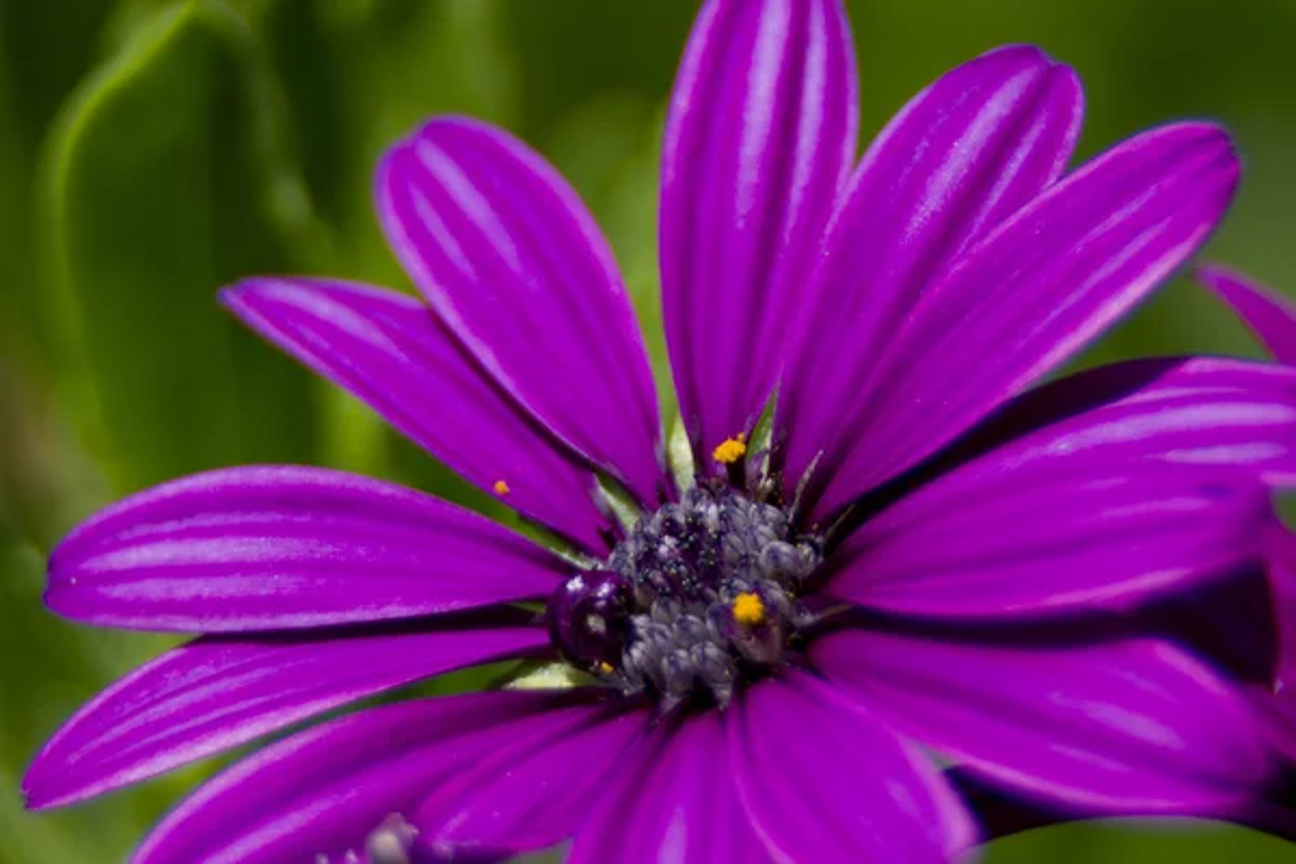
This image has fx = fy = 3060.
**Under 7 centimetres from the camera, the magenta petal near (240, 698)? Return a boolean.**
False

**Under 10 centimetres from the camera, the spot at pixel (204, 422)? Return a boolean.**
False

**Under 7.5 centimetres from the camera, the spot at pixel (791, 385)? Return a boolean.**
False

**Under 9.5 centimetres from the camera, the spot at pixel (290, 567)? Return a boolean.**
False

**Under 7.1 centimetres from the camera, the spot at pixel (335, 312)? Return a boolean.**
False

